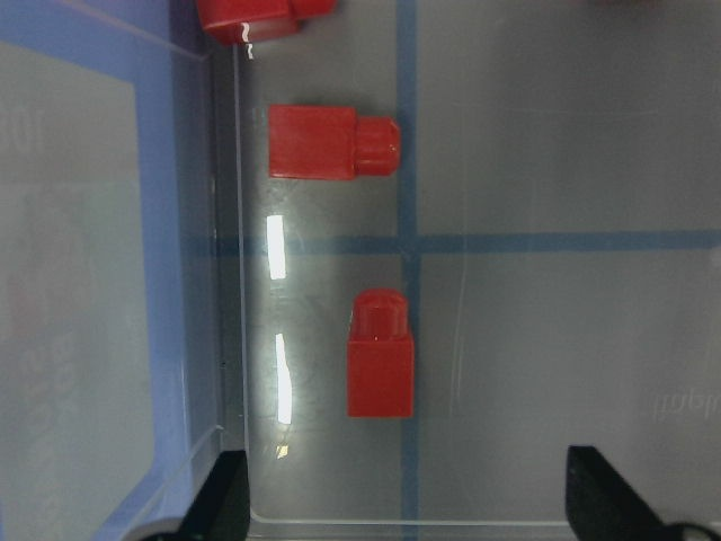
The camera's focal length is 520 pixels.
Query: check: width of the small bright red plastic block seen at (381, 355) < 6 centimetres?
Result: Yes.
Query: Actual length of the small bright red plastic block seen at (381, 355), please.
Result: My estimate is 6.2 centimetres.
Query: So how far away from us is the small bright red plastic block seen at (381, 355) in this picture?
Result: About 24.2 centimetres from the camera.
